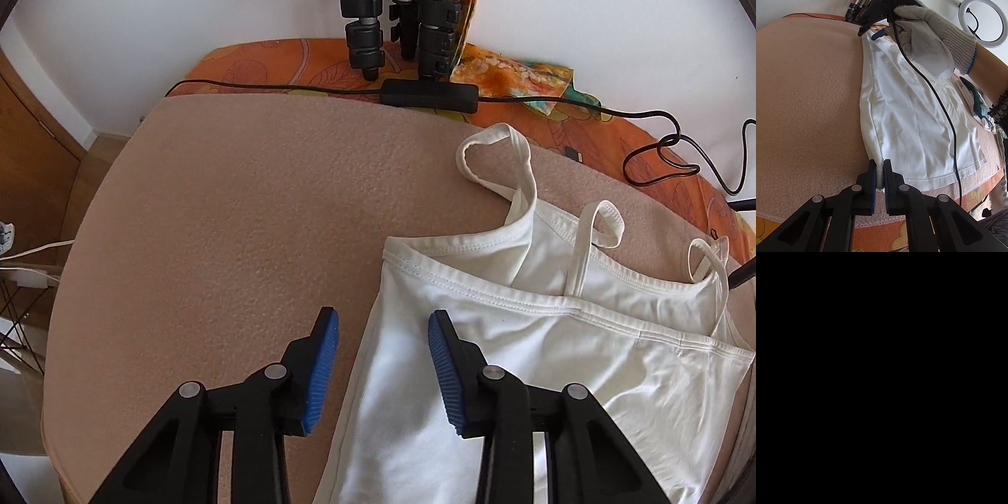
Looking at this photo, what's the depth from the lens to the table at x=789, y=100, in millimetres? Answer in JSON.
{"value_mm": 121}
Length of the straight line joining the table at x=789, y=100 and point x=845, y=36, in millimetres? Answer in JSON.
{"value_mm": 238}
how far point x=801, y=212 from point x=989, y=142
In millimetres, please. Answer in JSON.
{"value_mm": 649}
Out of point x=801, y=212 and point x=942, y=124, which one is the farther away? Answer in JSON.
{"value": "point x=942, y=124"}
